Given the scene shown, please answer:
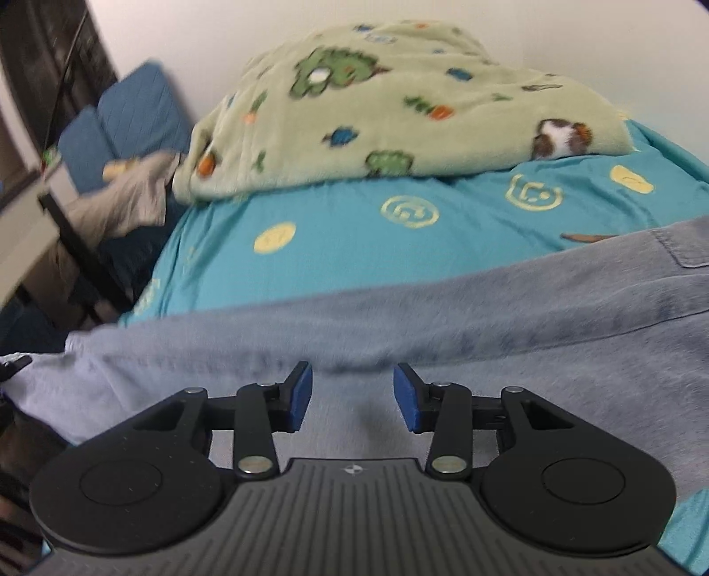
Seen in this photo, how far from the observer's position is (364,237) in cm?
39.3

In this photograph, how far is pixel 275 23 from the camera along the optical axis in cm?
83.3

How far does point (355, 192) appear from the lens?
1.581 ft

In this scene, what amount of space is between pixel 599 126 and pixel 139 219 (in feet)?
3.560

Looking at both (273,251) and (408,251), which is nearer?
(408,251)

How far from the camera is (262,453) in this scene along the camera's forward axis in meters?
0.060

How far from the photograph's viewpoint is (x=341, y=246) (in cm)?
39.4

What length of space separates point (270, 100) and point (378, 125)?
25.2cm

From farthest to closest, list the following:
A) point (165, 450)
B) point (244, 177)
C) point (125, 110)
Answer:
point (125, 110)
point (244, 177)
point (165, 450)

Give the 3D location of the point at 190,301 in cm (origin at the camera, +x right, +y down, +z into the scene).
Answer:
(-22.1, 1.6, 40.5)

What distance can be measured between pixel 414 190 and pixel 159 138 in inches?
42.83

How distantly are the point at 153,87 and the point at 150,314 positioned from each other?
3.350 feet

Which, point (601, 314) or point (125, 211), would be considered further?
point (125, 211)

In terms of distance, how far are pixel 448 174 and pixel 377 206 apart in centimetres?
12.2

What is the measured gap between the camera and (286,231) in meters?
0.459

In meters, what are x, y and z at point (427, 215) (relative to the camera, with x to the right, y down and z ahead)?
(0.091, -0.094, 0.407)

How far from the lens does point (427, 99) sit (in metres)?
0.492

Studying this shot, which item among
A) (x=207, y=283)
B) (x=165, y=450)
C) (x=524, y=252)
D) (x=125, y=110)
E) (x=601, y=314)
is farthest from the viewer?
(x=125, y=110)

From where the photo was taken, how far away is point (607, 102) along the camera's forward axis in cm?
36.8

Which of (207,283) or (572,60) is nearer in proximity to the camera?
(207,283)

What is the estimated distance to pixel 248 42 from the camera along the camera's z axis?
87.5 cm

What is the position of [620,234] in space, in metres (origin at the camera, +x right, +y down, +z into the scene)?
(0.277, -0.058, 0.261)

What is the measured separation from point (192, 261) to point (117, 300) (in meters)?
0.494
